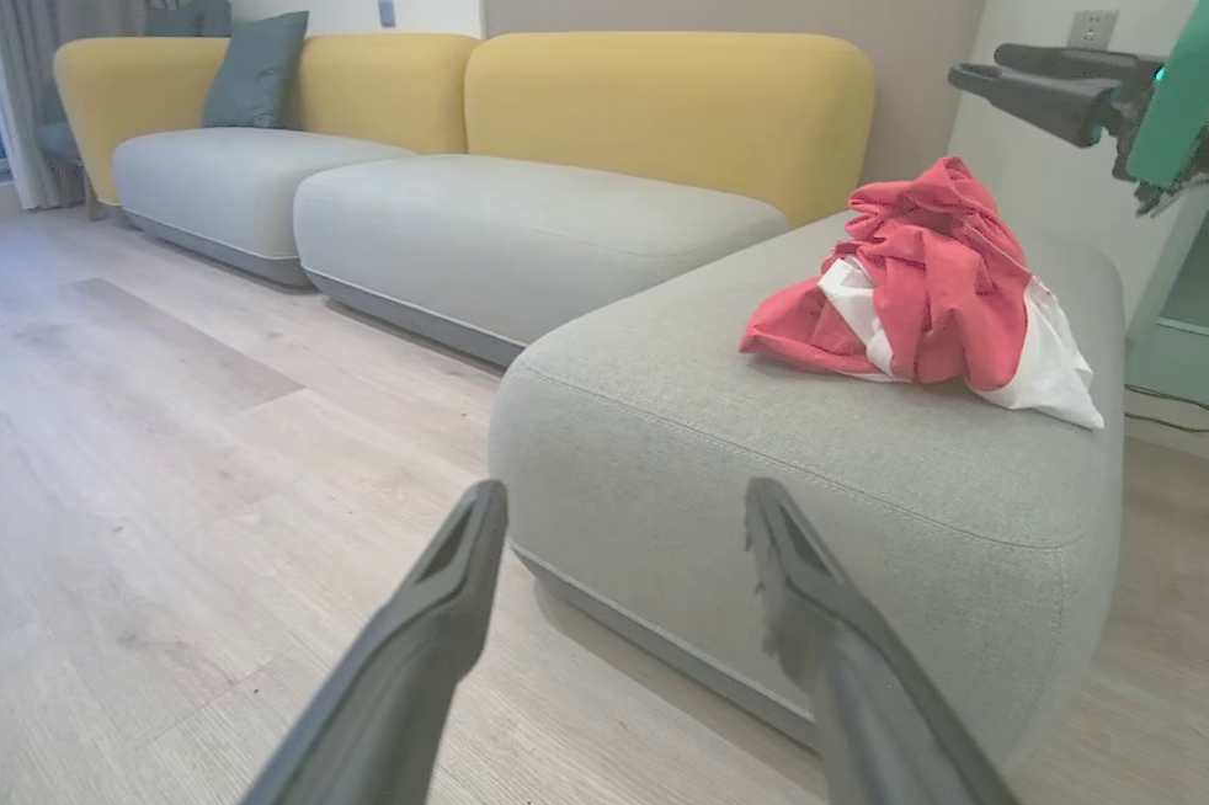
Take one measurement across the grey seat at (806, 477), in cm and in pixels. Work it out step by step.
Physical size ≈ 59.3 cm
Endpoints: (489, 445), (1122, 509)
Apparent size = √((1122 - 489)² + (509 - 445)²) = 636 px
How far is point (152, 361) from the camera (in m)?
1.334
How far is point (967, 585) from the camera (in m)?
0.420
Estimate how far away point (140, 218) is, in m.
2.104
